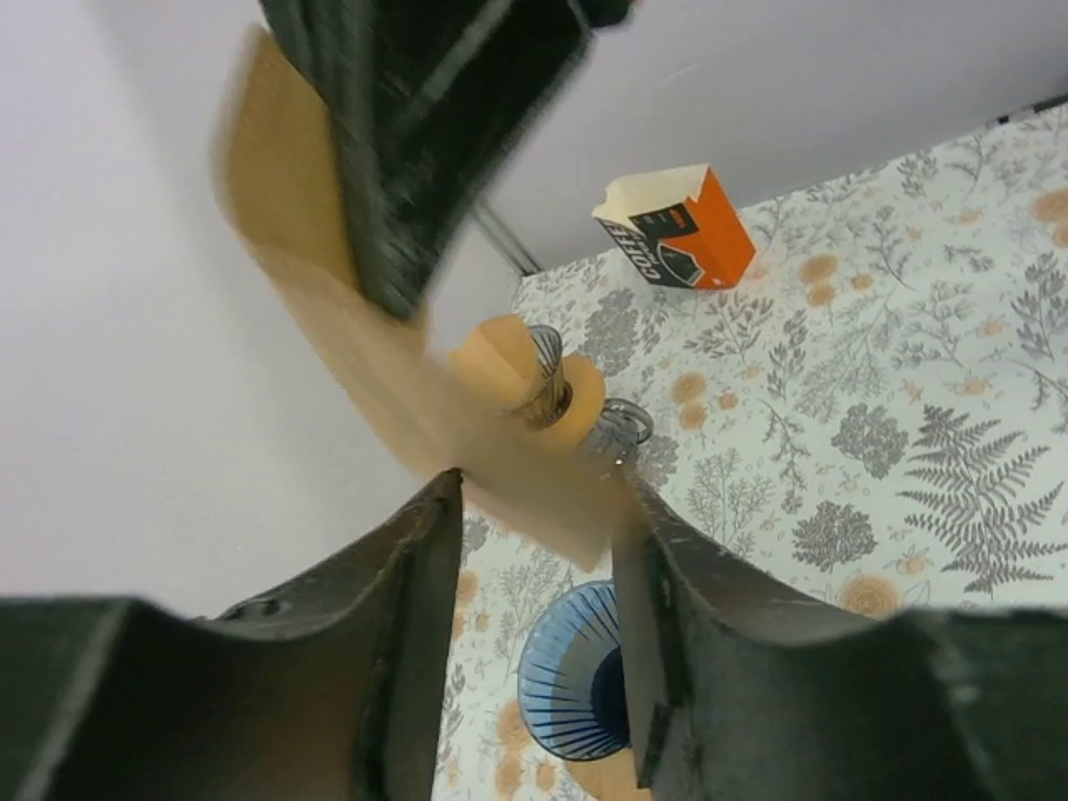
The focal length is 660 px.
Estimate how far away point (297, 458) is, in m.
0.723
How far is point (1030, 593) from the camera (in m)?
0.412
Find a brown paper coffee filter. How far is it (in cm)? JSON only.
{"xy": [279, 191], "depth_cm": 12.4}
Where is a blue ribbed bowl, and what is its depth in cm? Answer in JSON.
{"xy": [573, 700], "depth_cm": 37.9}
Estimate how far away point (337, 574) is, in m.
0.087
